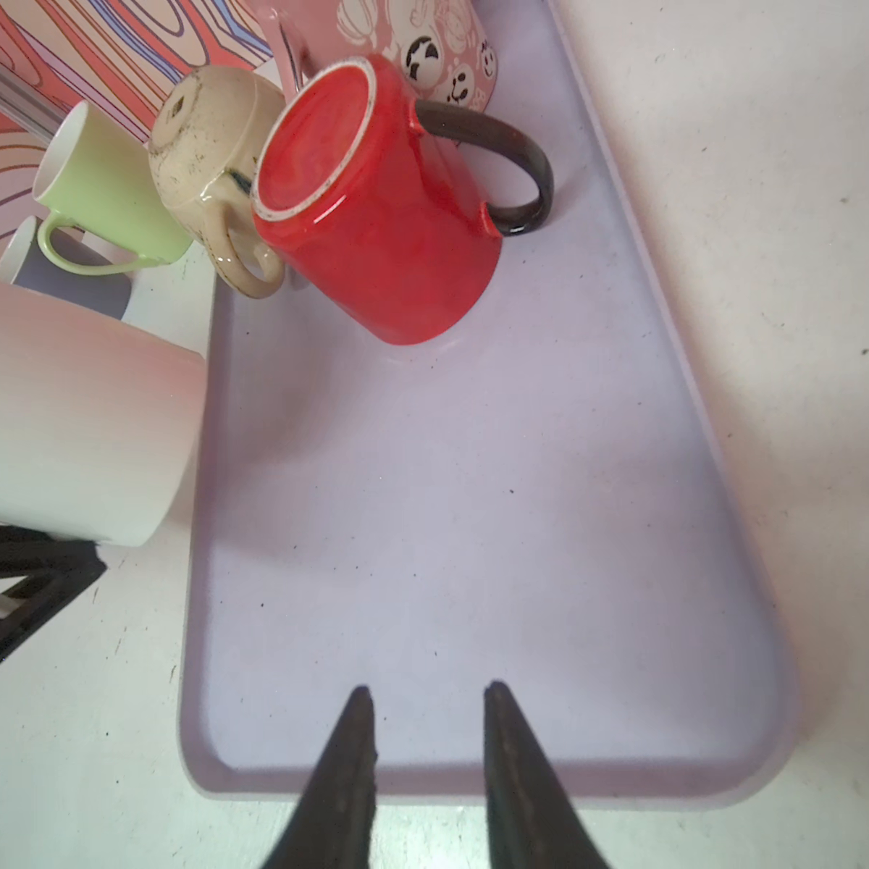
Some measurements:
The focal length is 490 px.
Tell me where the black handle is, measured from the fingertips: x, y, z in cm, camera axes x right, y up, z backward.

(4.0, 15.0, -9.2)

